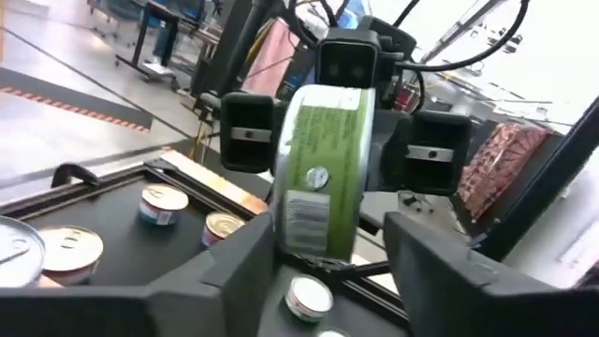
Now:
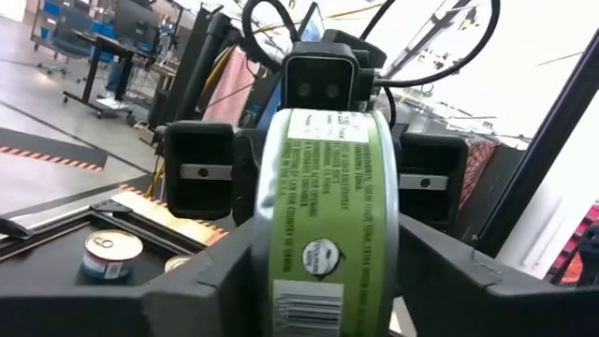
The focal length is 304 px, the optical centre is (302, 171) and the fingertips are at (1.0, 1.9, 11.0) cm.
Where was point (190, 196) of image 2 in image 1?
[237, 153]
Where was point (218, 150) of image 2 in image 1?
[260, 117]
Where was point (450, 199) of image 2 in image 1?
[454, 171]
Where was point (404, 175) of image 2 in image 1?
[414, 146]
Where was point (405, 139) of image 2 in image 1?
[417, 116]
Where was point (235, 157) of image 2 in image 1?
[273, 124]
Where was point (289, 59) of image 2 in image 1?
[322, 44]
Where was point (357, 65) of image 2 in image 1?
[379, 50]
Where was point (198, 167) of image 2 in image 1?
[245, 130]
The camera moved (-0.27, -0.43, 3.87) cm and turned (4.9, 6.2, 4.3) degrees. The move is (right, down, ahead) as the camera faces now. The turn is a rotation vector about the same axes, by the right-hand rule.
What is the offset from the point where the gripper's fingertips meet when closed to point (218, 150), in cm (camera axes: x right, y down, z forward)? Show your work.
Same point in image 1: (260, 117)
Lens distortion: small
Without the rotation = (260, 117) rotated by (-4.9, -6.2, -4.3) degrees = (223, 147)
Shift in x = 223 - 218 = 5 px, too small to triangulate
Estimated depth ≈ 19.1 cm
Right of the camera = (x - centre x) * depth / focal length = (218 - 302) * 19.1 / 304 = -5.3 cm
Down from the camera = (y - centre y) * depth / focal length = (150 - 171) * 19.1 / 304 = -1.3 cm
From the fingertips = (right, down, depth) - fingertips = (-5.3, -1.3, 19.1) - (1.0, 1.9, 11.0) = (-6.3, -3.2, 8.1) cm
Would closing now pinch that exact spot? no
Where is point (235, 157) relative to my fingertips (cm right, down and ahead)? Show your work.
Same point in image 1: (273, 124)
Lens distortion: small
Without the rotation = (273, 124) rotated by (-4.9, -6.2, -4.3) degrees = (237, 153)
Shift in y = 153 - 157 = -4 px, too small to triangulate
Estimated depth ≈ 18.3 cm
Right of the camera = (x - centre x) * depth / focal length = (235 - 302) * 18.3 / 304 = -4.0 cm
Down from the camera = (y - centre y) * depth / focal length = (157 - 171) * 18.3 / 304 = -0.8 cm
From the fingertips = (right, down, depth) - fingertips = (-4.0, -0.8, 18.3) - (1.0, 1.9, 11.0) = (-5.0, -2.7, 7.3) cm
Would closing now pinch that exact spot? no
